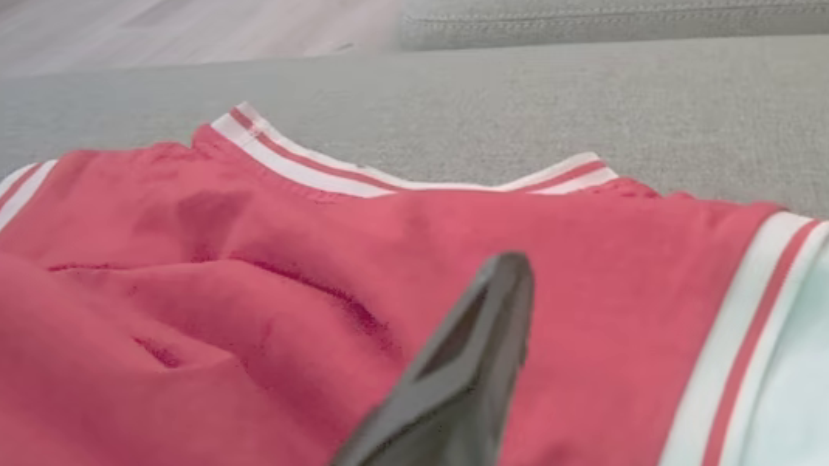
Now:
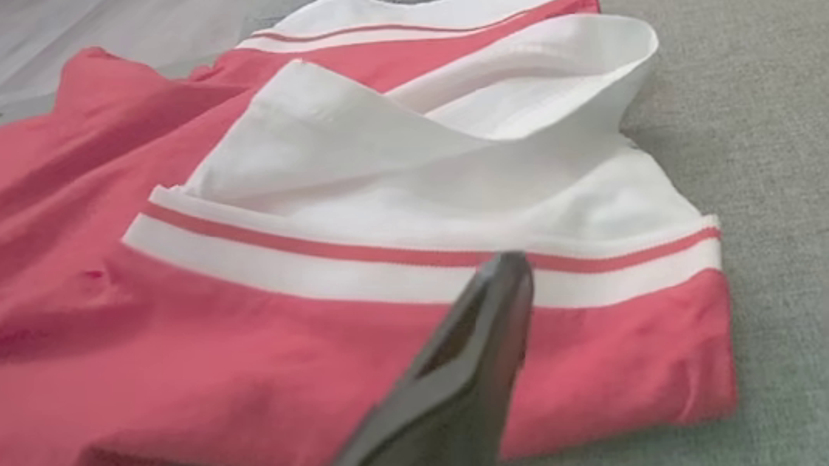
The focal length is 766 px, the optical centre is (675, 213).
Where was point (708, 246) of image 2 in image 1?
out of view
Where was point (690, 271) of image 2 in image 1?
out of view
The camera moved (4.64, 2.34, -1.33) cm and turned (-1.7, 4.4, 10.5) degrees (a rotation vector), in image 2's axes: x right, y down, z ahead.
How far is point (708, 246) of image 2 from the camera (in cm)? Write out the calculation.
In image 1: out of view, so can't triangulate
Depth by eye ≈ 17.6 cm
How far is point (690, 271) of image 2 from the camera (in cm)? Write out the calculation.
In image 1: out of view, so can't triangulate
Depth by eye ≈ 17.2 cm
